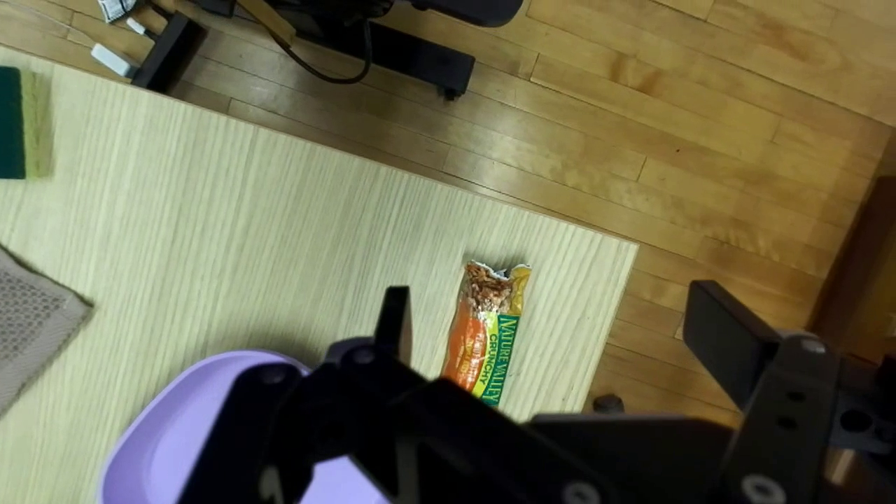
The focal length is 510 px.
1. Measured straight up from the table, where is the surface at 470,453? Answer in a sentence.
It's 0.285 meters up.
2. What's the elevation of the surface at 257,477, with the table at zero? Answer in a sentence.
Its height is 0.285 meters.
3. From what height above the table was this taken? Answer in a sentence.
The camera is at 0.359 meters.
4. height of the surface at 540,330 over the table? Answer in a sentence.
It's 0.000 meters up.
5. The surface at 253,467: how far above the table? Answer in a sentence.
It's 0.282 meters up.
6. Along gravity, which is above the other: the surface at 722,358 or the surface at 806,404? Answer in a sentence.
The surface at 806,404 is higher.
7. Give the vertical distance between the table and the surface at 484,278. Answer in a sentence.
It's 0.017 meters up.
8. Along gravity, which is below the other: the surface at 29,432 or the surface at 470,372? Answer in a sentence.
It's the surface at 29,432.
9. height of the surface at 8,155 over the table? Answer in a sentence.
Its height is 0.017 meters.
